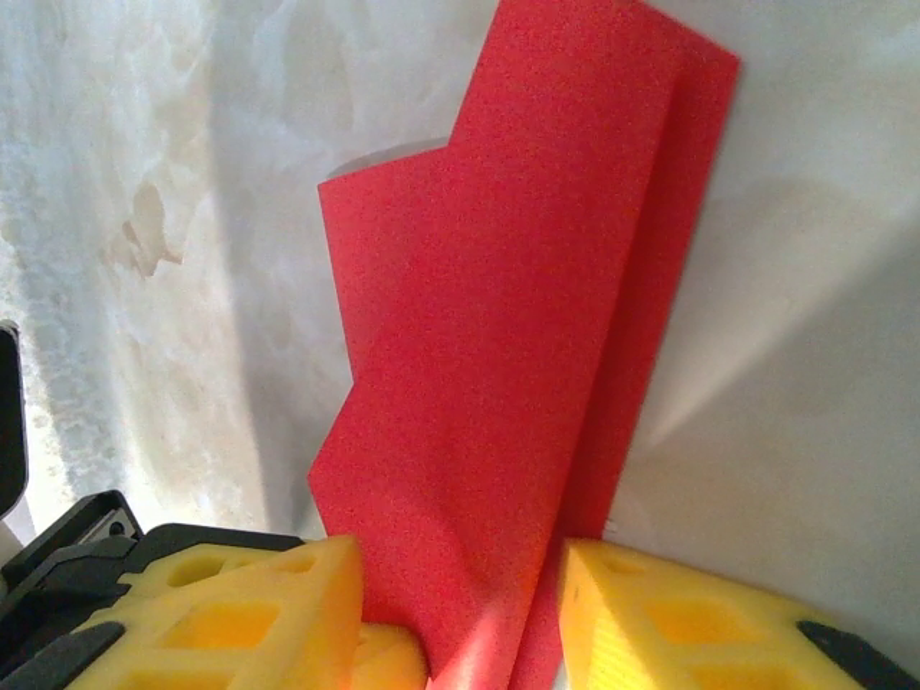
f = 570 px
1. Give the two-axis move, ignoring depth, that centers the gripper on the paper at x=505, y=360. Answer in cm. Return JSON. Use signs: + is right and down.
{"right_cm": 0.6, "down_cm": -3.5}
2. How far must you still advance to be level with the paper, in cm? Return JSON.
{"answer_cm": 0.5}
